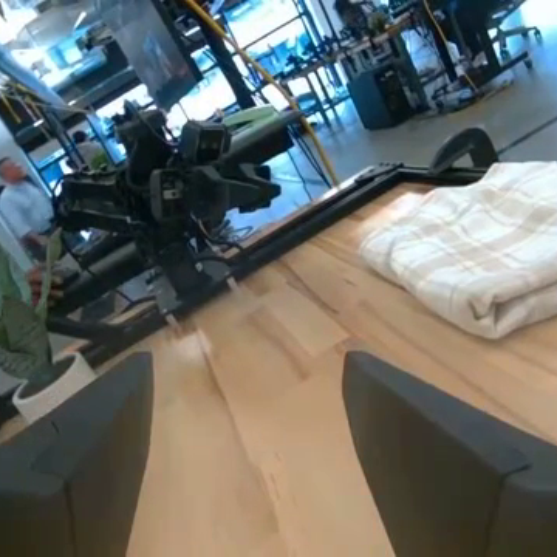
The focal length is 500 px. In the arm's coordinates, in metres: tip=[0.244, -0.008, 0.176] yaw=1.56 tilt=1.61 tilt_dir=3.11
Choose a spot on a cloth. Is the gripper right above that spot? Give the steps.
Cloth: at (512, 246)
Where the gripper would land: below the image
Gap right in the image ≈ 0.189 m
Gap up in the image ≈ 0.315 m
Image right, in the arm's axes = (cos(yaw), sin(yaw)) = (cos(1.56), sin(1.56)) = (0.011, 1.000)
Image up, in the arm's axes = (-sin(yaw), cos(yaw)) = (-1.000, 0.011)
Move = gap right × image right + gap up × image up = 0.189 × (0.011, 1.000) + 0.315 × (-1.000, 0.011) = (-0.313, 0.192) m
Target = tip + move = (0.244, -0.008) + (-0.313, 0.192) = (-0.069, 0.184) m
Distance to move = √((-0.313)² + 0.192²) = 0.367 m
Lined up (within 0.02 m)? 0.367 ≥ 0.02, so no
